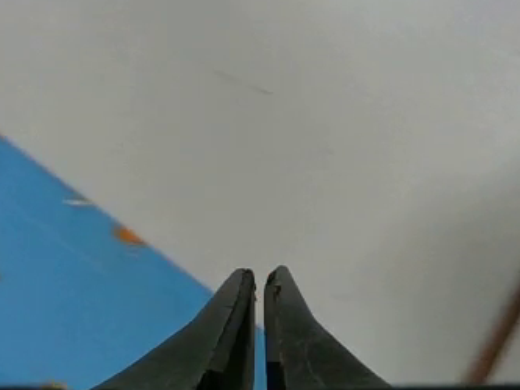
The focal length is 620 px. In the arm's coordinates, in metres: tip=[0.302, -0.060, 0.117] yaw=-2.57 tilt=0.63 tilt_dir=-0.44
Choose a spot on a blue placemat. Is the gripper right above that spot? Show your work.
Blue placemat: pixel (27, 290)
Going straight down, the gripper lands at: (359, 174)
Error right in the picture ≈ -0.168 m
Error up in the picture ≈ -0.076 m
Picture right, in the arm's axes = (cos(yaw), sin(yaw)) = (cos(-2.57), sin(-2.57)) = (-0.841, -0.541)
Picture up, in the arm's axes = (-sin(yaw), cos(yaw)) = (0.541, -0.841)
Move = error right × picture right + error up × picture up = -0.168 × (-0.841, -0.541) + (-0.076) × (0.541, -0.841) = (0.100, 0.155) m
Goal = tip + move = (0.302, -0.060) + (0.100, 0.155) = (0.402, 0.095) m
Distance to move = √(0.100² + 0.155²) = 0.184 m
Lined up (within 0.02 m)? 0.184 ≥ 0.02, so no
